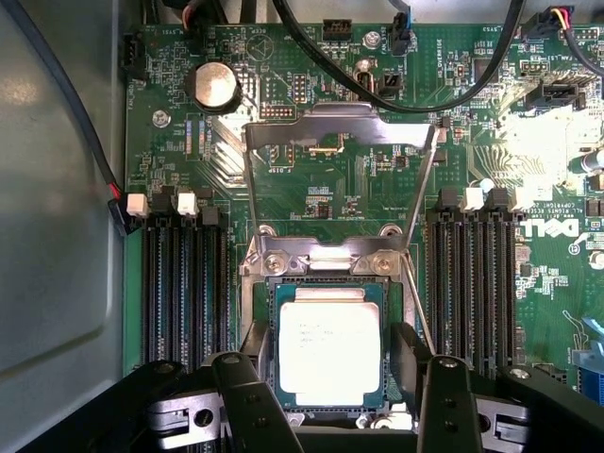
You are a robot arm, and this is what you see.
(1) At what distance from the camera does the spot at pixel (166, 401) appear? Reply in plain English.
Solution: Depth: 0.090 metres.
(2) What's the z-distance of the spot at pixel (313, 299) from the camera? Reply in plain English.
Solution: It's roughly 0.147 metres from the lens.
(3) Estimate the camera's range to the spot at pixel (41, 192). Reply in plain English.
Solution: 0.115 metres from the camera.
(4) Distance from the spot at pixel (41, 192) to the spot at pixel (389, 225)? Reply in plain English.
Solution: That's roughly 0.130 metres.
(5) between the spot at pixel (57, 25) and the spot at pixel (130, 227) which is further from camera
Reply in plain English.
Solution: The spot at pixel (130, 227), it's more distant.
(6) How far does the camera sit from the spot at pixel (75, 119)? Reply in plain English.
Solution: About 0.132 metres.
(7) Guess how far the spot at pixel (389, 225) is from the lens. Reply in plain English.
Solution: Approximately 0.164 metres.
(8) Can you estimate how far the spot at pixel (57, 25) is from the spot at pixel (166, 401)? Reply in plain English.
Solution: About 0.124 metres.
